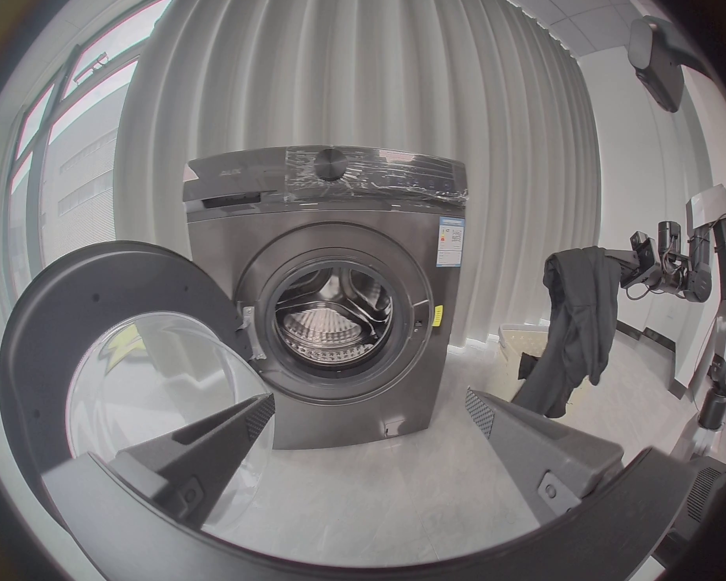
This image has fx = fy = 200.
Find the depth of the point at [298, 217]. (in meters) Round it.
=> That's 0.35 m.
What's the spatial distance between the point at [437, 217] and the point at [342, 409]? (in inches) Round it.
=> Looks like 21 in.
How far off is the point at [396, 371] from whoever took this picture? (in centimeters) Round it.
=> Depth: 51 cm.
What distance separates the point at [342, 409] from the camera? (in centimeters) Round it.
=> Around 52 cm.
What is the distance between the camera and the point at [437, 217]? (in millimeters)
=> It's roughly 398 mm from the lens.
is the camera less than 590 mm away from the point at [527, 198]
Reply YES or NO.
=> NO
